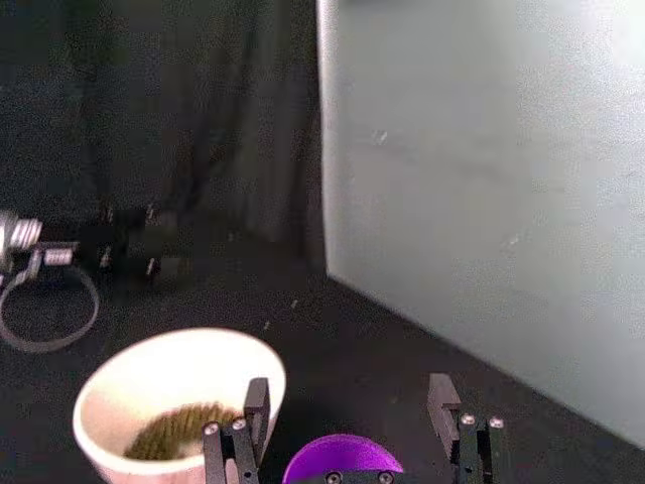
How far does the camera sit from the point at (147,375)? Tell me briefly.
Looking through the camera, the point at (147,375) is about 306 mm away.
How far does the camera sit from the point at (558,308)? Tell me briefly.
Looking through the camera, the point at (558,308) is about 646 mm away.
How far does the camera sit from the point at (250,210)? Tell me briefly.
Looking through the camera, the point at (250,210) is about 1008 mm away.
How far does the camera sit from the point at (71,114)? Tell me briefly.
Looking through the camera, the point at (71,114) is about 749 mm away.
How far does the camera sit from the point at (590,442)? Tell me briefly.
Looking through the camera, the point at (590,442) is about 332 mm away.
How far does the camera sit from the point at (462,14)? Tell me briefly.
Looking through the camera, the point at (462,14) is about 672 mm away.
